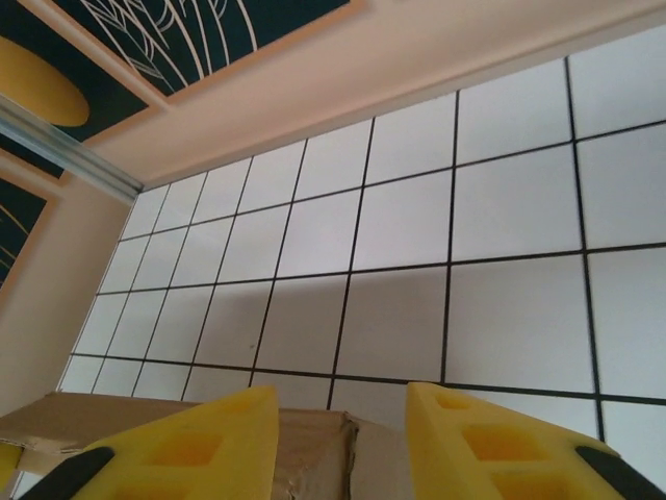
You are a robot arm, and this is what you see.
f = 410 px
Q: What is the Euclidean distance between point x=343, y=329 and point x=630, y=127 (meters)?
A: Close to 0.282 m.
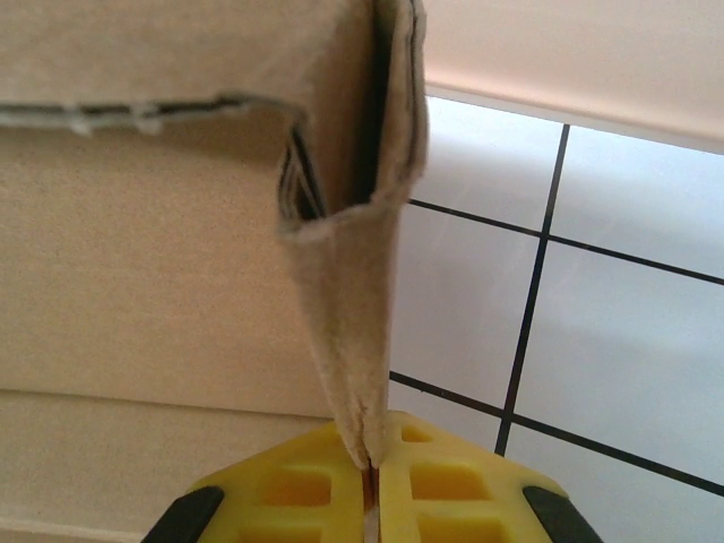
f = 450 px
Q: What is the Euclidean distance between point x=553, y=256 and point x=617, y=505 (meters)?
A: Close to 0.113 m.
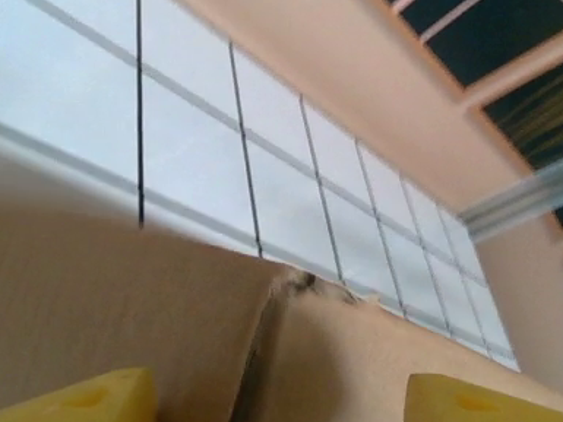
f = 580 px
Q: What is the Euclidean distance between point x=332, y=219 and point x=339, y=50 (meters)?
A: Close to 0.185 m.
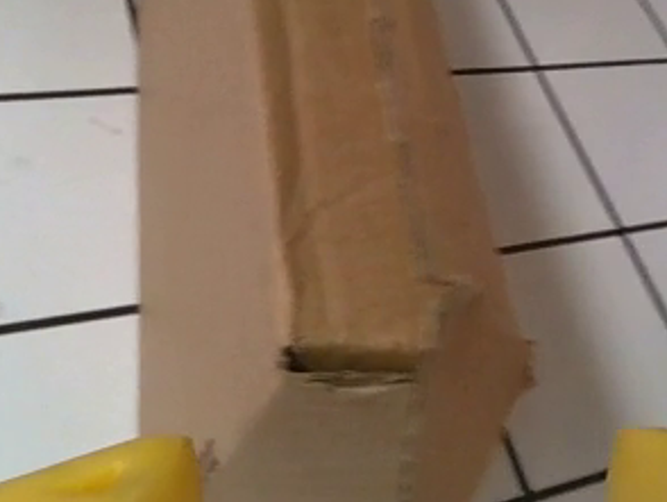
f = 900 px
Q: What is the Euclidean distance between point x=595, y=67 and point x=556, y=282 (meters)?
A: Close to 0.145 m.
